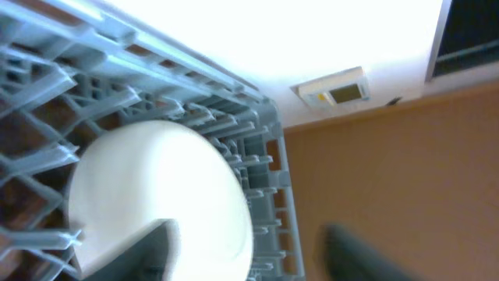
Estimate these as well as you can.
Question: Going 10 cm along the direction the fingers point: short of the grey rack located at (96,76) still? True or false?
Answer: True

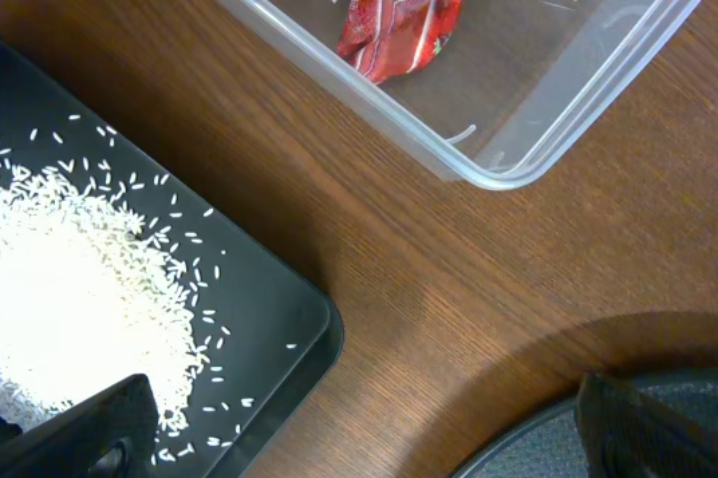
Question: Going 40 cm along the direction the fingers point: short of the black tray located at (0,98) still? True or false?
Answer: False

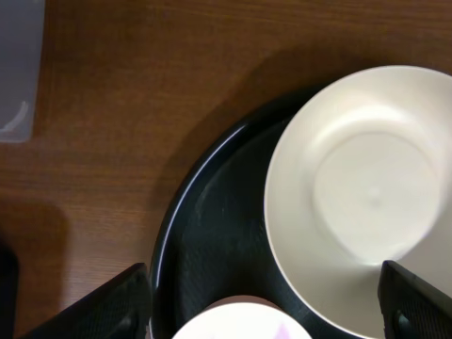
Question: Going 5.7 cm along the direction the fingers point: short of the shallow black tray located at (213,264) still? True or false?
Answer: True

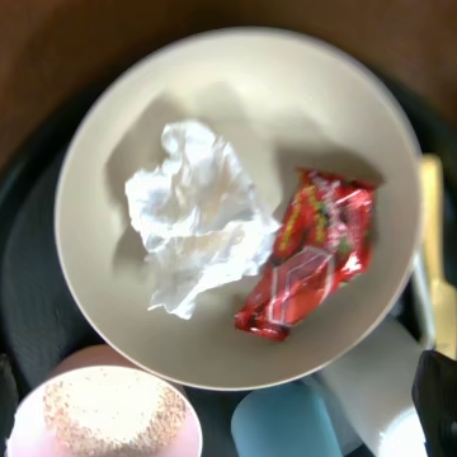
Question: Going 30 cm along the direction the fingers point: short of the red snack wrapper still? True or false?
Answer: False

